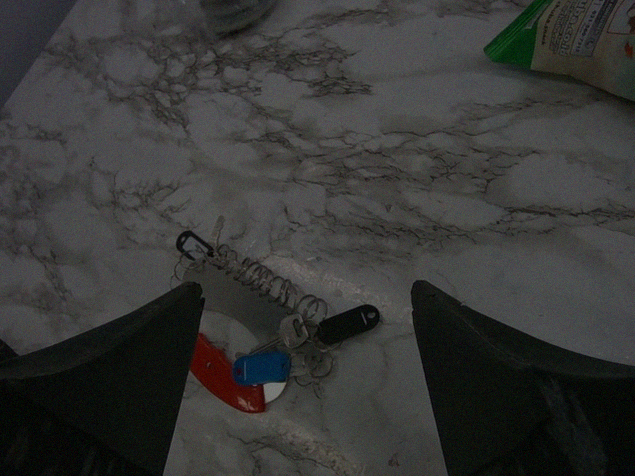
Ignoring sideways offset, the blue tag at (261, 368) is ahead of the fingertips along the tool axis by thirty-four millimetres.
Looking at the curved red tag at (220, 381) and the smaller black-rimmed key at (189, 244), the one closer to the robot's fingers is the curved red tag.
